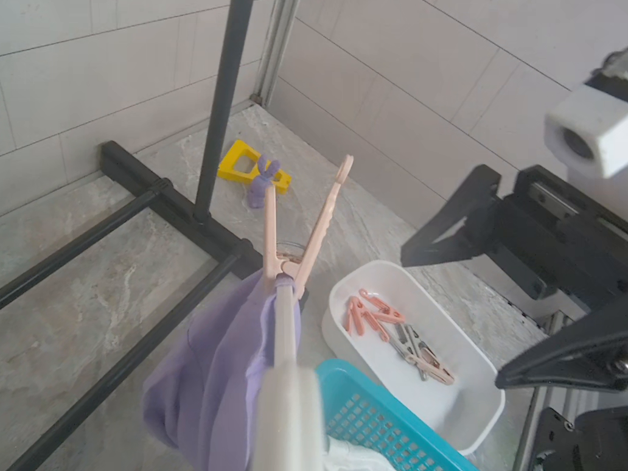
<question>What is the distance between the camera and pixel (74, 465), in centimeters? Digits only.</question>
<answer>38.7</answer>
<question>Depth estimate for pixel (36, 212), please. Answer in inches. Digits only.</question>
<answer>20.8</answer>
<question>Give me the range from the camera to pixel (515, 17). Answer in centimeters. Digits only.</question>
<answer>63.1</answer>
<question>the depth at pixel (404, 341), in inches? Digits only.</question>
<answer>24.5</answer>
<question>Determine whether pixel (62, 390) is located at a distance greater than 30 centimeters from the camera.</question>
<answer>Yes.</answer>
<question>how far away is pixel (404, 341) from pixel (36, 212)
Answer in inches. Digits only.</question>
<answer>21.7</answer>
